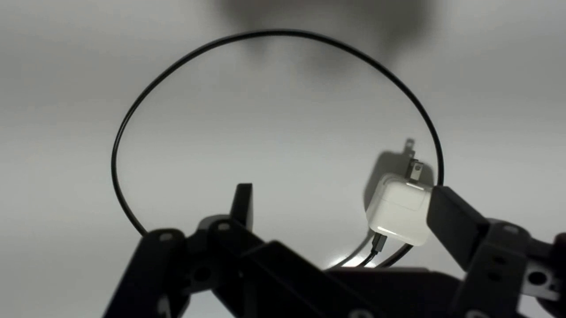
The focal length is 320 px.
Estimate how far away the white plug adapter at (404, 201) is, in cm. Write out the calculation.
True size ≈ 6.2 cm
Edge pixels: (392, 237), (419, 162)
Apparent size = √((419 - 392)² + (237 - 162)²) = 80 px
Distance from the camera = focal length · true size / apparent size = 320 · 6.2 / 80 = 24.8 cm
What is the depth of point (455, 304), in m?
0.07
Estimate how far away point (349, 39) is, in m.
0.26
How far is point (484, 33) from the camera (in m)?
0.24
